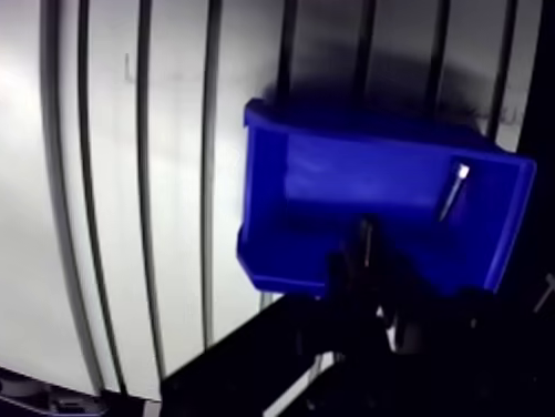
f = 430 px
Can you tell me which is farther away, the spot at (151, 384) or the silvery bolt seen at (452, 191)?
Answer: the spot at (151, 384)
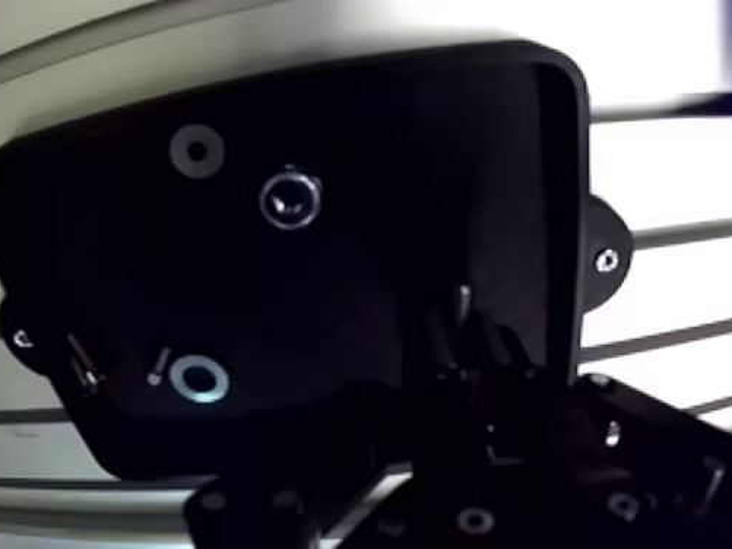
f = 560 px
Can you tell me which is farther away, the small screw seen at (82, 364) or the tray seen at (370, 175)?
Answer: the small screw
